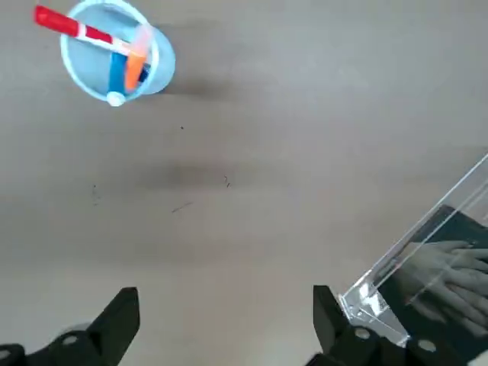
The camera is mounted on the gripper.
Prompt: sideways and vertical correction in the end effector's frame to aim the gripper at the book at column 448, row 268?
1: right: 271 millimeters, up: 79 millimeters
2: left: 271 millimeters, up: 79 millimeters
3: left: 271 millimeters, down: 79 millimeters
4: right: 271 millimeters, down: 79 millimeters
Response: 4

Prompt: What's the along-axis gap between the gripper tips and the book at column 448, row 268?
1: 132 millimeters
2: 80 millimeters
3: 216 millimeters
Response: 3

